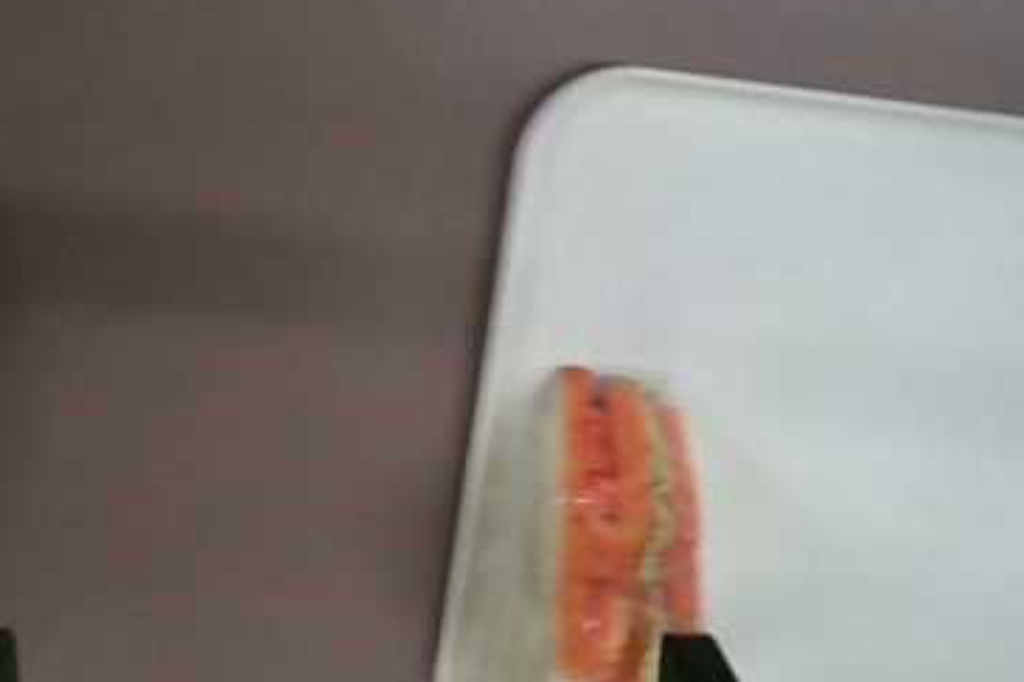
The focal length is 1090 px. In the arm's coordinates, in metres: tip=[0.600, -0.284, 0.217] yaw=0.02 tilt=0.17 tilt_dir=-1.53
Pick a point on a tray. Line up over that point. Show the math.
Tray: at (983, 422)
Spot straight below the gripper: (384, 246)
Gap right in the image: about 0.210 m
Gap up in the image: about -0.068 m
Image right, in the arm's axes = (cos(yaw), sin(yaw)) = (cos(0.02), sin(0.02)) = (1.000, 0.020)
Image up, in the arm's axes = (-sin(yaw), cos(yaw)) = (-0.020, 1.000)
Move = gap right * image right + gap up * image up = 0.210 * (1.000, 0.020) + (-0.068) * (-0.020, 1.000) = (0.211, -0.064) m
Goal = tip + move = (0.600, -0.284) + (0.211, -0.064) = (0.811, -0.348) m
Length of the move = sqrt(0.211^2 + (-0.064)^2) = 0.220 m
Lined up to begin with (within 0.02 m)? 0.220 >= 0.02, so no
